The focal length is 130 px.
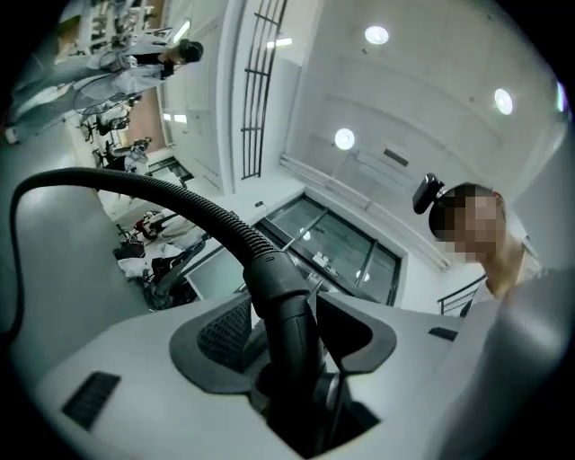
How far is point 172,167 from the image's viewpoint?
14.374 feet

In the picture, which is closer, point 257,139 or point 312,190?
point 257,139

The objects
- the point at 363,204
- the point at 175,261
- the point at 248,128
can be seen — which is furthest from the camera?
the point at 363,204

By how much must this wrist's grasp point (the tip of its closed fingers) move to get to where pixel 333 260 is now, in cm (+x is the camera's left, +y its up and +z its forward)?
(-105.4, -67.6, 284.7)

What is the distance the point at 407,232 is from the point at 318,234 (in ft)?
8.148

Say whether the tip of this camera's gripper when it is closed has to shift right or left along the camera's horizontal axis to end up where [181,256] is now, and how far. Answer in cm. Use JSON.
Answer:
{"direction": "left", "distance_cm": 161.6}

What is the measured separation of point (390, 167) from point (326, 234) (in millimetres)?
2434

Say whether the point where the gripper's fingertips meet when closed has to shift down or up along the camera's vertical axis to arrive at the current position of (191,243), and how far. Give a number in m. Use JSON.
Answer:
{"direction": "down", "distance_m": 0.204}

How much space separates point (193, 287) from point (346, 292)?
2813 mm

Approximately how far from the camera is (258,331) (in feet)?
5.873

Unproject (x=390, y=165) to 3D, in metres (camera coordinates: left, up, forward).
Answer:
(-2.643, 1.590, 2.824)

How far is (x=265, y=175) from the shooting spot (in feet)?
13.296

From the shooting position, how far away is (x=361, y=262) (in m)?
3.029

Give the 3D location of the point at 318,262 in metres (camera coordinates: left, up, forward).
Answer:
(-0.629, -0.694, 2.630)

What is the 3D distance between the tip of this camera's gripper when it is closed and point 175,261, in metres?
2.342

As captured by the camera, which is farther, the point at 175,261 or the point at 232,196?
the point at 232,196

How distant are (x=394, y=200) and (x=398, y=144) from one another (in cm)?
159.0

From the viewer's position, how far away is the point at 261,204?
10.227ft

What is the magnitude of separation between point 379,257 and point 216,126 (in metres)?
4.777

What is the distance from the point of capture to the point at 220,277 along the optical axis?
225.2cm

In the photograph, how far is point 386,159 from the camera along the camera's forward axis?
9.189 ft

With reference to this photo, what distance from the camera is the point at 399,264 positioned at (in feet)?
10.029

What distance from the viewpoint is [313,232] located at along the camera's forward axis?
3.395 meters

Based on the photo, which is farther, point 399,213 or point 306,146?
point 306,146

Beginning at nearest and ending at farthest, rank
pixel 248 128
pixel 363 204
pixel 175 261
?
pixel 175 261 < pixel 248 128 < pixel 363 204

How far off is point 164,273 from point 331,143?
488.8cm

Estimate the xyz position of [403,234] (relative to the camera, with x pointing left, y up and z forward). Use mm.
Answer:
(-3196, -168, 3067)
